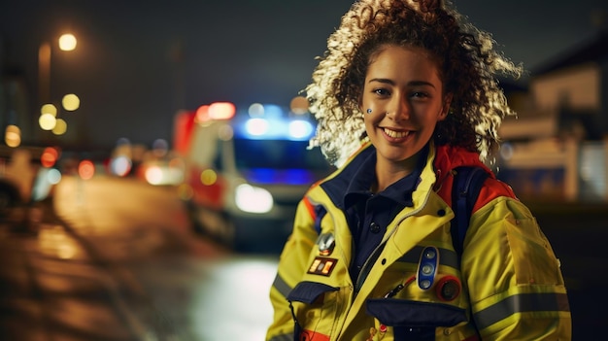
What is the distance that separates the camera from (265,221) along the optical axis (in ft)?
44.7

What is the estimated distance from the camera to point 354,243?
2344mm

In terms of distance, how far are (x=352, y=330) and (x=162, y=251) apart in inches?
478

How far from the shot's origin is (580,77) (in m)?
46.7

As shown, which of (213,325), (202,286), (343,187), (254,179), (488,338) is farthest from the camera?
(254,179)

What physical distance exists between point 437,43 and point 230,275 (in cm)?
924

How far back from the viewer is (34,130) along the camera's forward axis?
29891 millimetres

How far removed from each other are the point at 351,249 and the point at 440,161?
36 cm

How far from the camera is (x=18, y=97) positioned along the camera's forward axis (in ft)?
99.2

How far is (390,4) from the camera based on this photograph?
2.44 meters

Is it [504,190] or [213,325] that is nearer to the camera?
[504,190]

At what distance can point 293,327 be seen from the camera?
2.48 metres

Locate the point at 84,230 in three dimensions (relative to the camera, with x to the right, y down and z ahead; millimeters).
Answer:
(-4729, 1294, 17203)

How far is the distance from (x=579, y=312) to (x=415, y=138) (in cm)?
756

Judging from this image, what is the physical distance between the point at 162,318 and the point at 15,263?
5.00 m

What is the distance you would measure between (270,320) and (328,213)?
5.84m

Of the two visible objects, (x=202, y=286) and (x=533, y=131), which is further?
(x=533, y=131)

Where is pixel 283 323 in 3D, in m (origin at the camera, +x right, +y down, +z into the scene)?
(-0.07, 0.49, 2.56)

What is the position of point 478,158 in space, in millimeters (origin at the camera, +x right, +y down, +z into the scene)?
(498, -33, 2285)

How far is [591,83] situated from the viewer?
4566 cm

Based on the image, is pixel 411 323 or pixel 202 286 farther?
pixel 202 286

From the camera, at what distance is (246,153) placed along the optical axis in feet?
47.4

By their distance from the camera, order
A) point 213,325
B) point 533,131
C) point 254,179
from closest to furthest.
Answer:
point 213,325, point 254,179, point 533,131
